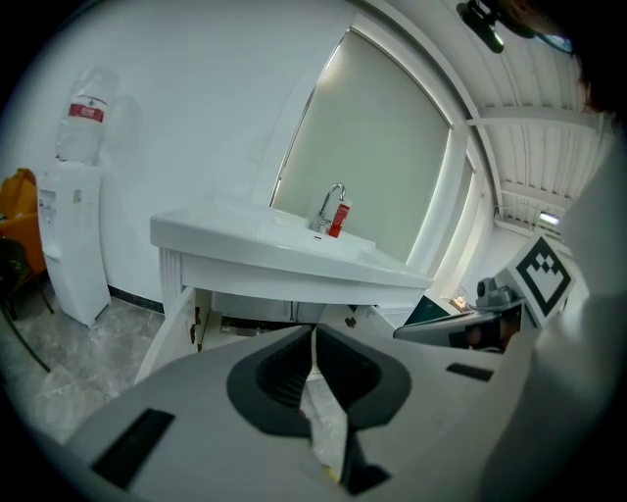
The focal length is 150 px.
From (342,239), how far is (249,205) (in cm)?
52.9

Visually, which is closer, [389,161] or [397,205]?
[389,161]

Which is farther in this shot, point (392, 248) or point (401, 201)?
point (392, 248)

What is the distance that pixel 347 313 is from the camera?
60.8 cm

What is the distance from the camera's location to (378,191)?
1.069 metres

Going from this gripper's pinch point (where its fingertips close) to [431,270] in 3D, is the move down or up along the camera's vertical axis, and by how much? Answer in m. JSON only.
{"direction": "down", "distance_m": 0.191}

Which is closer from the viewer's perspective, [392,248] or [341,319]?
[341,319]

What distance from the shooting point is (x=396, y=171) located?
106.2 cm

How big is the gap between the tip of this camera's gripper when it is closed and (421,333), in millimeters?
112

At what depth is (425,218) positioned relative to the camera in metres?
1.416

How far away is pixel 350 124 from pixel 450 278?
9.785 ft

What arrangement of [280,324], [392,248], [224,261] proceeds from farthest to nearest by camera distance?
[392,248]
[280,324]
[224,261]

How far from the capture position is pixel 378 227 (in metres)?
1.195

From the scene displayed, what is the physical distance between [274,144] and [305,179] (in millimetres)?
295

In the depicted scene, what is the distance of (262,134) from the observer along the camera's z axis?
22.13 inches

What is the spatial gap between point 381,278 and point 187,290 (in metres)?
0.494

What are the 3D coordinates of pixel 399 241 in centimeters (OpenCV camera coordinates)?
(86.4, -11.0, 136.6)

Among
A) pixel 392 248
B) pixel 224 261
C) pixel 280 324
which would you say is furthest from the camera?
pixel 392 248

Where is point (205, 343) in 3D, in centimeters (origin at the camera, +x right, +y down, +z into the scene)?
(-47.5, 40.1, 50.6)

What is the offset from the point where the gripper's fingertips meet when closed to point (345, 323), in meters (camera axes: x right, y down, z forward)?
(0.132, 0.255, 0.494)

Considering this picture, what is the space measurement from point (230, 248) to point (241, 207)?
50.4cm

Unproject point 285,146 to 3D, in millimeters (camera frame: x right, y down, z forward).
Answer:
(-133, -511, 618)

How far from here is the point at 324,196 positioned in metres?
0.935

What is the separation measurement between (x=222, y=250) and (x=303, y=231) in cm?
48.7

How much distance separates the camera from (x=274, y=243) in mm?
265

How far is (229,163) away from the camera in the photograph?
0.563 metres

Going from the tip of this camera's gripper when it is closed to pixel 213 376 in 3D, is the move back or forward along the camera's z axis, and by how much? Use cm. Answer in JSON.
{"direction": "back", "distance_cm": 6.8}
